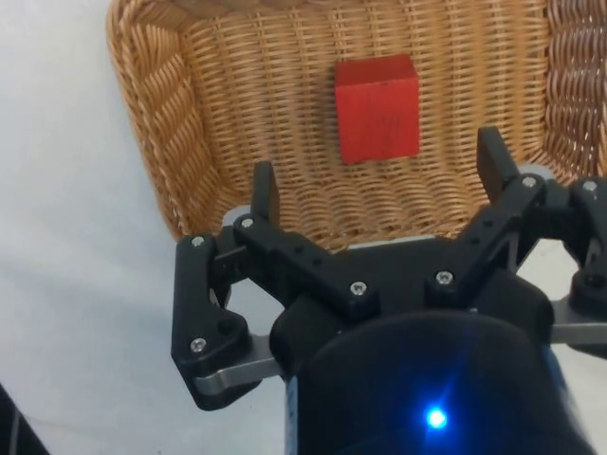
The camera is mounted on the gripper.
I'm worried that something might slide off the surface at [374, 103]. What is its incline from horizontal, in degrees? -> Approximately 6°.
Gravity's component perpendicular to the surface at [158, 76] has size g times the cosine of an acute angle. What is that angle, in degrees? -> Approximately 70°.
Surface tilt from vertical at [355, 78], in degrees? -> Approximately 2°.
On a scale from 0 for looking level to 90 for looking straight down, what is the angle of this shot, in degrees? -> Approximately 58°.
